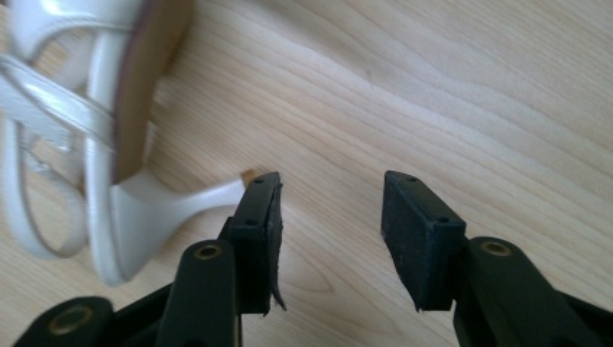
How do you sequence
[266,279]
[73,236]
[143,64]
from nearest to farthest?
[266,279]
[143,64]
[73,236]

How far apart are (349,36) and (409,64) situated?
3.4 cm

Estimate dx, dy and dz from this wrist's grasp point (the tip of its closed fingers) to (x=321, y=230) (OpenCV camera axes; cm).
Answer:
(-0.1, 2.2, 4.5)

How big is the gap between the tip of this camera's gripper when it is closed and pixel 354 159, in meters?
0.049

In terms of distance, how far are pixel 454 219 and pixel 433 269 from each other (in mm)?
13

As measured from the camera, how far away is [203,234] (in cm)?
15.8

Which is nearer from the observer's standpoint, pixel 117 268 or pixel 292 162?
pixel 117 268

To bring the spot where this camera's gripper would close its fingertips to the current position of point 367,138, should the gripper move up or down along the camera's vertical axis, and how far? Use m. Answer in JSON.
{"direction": "up", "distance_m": 0.024}

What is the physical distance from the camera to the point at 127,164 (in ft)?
0.390

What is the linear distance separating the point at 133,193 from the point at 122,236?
0.053ft

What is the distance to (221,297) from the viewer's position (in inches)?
2.22

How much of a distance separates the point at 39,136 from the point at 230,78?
104mm

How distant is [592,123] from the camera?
0.154m

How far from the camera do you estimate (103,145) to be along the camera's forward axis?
106 mm

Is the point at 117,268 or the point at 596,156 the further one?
the point at 596,156

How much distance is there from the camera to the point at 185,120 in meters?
0.160

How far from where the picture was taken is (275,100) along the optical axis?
159 millimetres

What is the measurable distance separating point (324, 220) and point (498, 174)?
0.293ft

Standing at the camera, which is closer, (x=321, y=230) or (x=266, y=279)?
(x=266, y=279)

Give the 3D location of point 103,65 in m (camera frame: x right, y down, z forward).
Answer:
(-0.066, -0.035, 0.102)

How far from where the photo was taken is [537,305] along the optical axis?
52 millimetres

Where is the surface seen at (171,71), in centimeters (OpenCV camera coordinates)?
(-6.9, -5.2, 16.1)

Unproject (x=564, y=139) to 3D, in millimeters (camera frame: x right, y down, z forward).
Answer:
(128, -17, 155)

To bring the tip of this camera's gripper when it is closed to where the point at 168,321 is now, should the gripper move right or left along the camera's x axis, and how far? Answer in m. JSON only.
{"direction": "left", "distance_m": 0.031}

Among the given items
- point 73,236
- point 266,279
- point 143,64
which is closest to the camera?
point 266,279

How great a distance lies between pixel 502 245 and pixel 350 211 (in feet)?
0.294

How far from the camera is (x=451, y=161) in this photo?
15.6 centimetres
